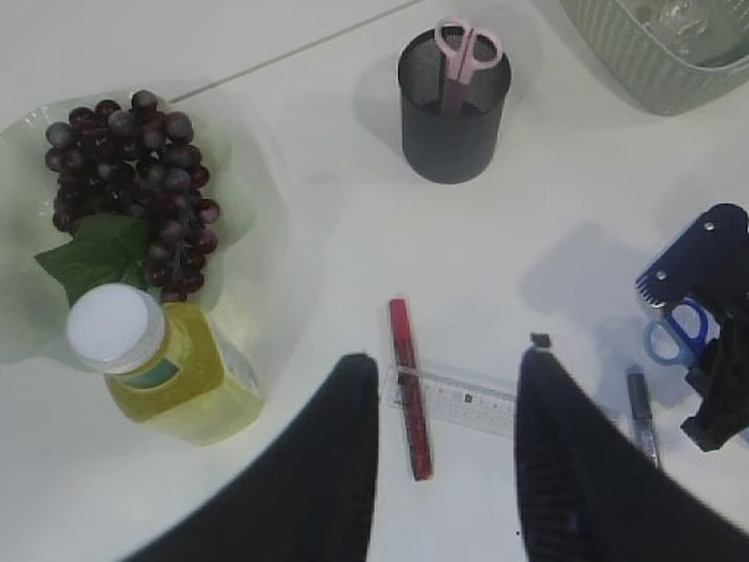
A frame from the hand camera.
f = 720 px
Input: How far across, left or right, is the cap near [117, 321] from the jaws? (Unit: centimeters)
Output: left 15.2
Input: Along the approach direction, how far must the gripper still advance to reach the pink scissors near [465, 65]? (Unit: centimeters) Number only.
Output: 44.8
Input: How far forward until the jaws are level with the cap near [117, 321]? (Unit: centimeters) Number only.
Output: 19.7
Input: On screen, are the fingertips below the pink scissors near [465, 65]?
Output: yes
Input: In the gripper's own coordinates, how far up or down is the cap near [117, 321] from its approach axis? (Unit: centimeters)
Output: down 9.6
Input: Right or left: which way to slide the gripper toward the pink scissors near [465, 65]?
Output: right
